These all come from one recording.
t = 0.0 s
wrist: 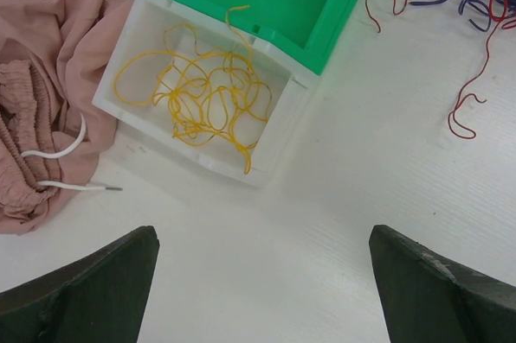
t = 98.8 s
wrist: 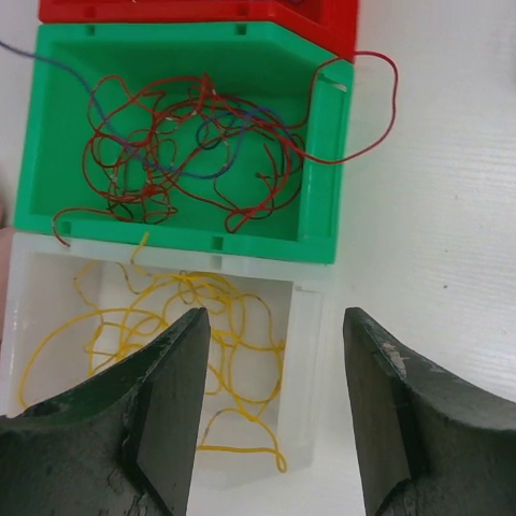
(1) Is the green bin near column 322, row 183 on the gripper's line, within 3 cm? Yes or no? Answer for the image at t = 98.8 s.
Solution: No
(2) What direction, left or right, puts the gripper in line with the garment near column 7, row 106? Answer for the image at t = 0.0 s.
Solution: left
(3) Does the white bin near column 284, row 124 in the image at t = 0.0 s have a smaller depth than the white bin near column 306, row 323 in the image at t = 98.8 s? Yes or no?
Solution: No
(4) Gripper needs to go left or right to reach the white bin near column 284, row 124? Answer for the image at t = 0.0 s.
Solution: right
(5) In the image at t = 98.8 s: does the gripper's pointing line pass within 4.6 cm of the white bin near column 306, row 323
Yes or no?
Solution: No
